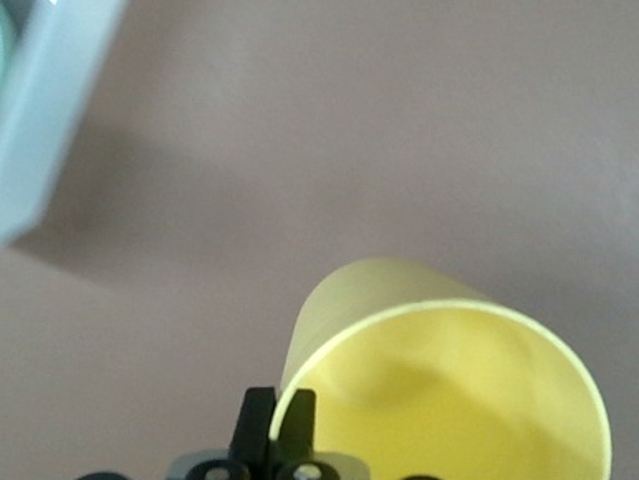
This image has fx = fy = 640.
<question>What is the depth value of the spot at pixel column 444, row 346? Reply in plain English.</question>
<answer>218 millimeters.</answer>
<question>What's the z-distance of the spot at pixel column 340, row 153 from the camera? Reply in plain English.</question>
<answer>The spot at pixel column 340, row 153 sits about 356 millimeters away.</answer>
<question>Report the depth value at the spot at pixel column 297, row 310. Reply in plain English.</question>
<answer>The spot at pixel column 297, row 310 sits about 374 millimeters away.</answer>
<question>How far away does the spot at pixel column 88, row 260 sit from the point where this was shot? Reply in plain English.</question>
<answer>Roughly 369 millimeters.</answer>
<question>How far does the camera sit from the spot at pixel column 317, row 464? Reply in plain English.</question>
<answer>Around 123 millimeters.</answer>
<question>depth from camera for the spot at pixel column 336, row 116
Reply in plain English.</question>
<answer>353 millimeters.</answer>
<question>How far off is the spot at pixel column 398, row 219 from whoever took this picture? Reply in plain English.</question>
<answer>About 363 millimeters.</answer>
